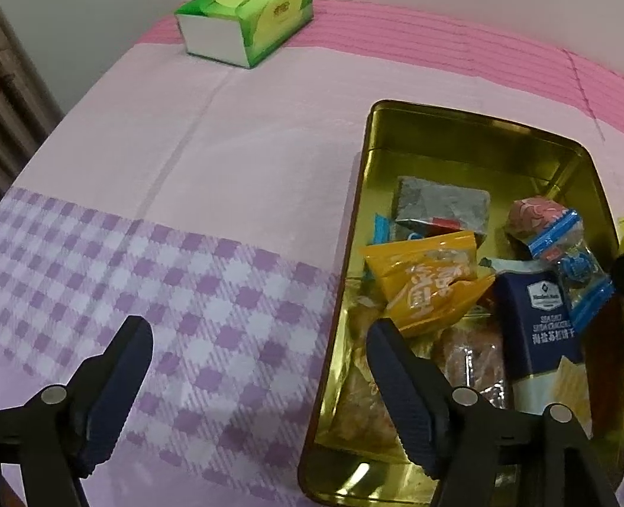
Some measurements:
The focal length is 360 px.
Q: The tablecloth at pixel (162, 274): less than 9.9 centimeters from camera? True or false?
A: false
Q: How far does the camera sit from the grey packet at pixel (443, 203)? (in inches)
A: I'd estimate 8.3 inches.
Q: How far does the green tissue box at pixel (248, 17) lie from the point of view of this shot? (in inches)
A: It's 11.1 inches away.
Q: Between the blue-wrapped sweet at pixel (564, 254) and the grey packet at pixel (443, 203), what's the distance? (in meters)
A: approx 0.082 meters
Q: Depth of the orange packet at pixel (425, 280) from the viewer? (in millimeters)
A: I'd estimate 161 millimeters.
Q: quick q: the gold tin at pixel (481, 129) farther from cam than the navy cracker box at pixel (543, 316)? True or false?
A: true
